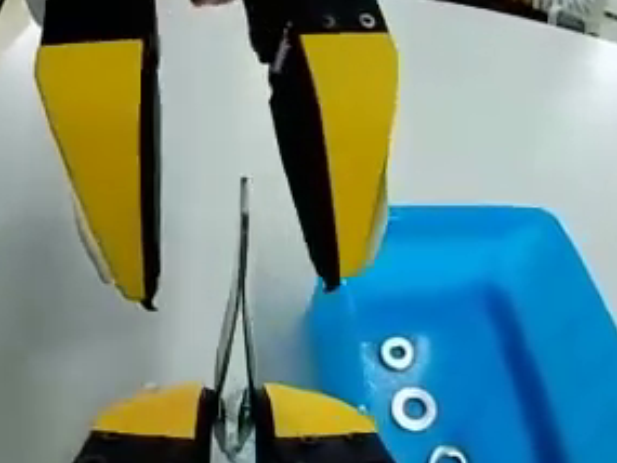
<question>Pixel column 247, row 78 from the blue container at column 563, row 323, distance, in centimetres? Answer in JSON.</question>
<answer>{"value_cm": 29.3}</answer>
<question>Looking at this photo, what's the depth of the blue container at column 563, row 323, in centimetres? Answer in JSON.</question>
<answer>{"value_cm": 18.5}</answer>
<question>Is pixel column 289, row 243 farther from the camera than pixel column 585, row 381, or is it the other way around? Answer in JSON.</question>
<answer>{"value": "pixel column 289, row 243"}</answer>
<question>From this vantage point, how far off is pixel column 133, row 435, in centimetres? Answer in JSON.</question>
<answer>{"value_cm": 7.9}</answer>
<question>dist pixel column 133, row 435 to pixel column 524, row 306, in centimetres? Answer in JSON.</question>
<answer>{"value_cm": 19.6}</answer>
